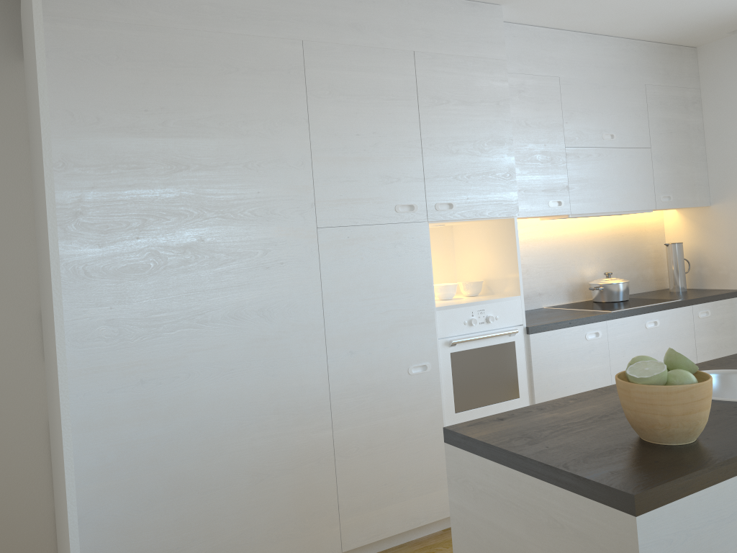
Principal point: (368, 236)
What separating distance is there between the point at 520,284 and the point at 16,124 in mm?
2584

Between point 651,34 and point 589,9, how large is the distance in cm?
84

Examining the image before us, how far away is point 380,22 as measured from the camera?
3083 mm

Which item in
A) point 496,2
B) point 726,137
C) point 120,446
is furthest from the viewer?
point 726,137

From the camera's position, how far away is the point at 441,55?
325cm

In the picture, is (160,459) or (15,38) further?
(15,38)

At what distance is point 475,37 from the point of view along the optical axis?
336 cm

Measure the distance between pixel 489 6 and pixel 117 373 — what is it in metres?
2.58

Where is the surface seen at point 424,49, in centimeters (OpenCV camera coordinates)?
(28, -94, 320)

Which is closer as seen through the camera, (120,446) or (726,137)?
(120,446)

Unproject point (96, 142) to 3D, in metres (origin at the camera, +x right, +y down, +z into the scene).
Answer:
(-1.04, -0.36, 2.44)

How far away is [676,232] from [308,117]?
10.9 ft

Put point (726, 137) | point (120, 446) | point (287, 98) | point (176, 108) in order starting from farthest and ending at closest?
1. point (726, 137)
2. point (287, 98)
3. point (176, 108)
4. point (120, 446)

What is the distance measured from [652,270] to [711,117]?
118cm

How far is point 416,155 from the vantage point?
10.3 feet

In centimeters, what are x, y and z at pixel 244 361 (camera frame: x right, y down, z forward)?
(-52, 52, 267)

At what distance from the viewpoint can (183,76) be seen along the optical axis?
2612 mm

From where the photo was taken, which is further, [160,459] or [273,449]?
[273,449]

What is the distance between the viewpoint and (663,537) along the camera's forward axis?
120cm

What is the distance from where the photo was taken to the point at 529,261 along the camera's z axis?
424cm

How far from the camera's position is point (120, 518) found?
7.89ft

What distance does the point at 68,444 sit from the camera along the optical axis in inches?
58.0

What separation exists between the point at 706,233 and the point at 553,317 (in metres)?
1.69
